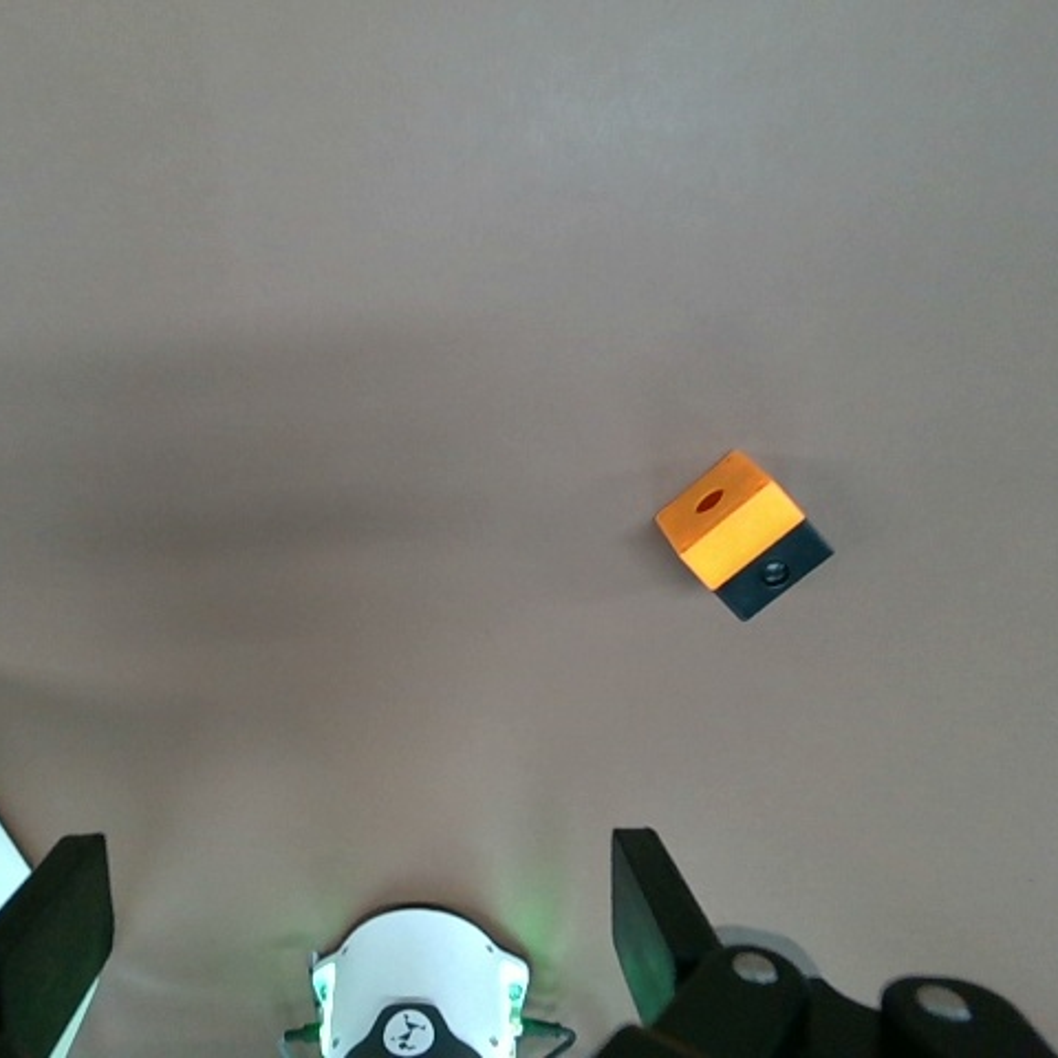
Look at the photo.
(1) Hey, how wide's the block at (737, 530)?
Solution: roughly 2.8 inches
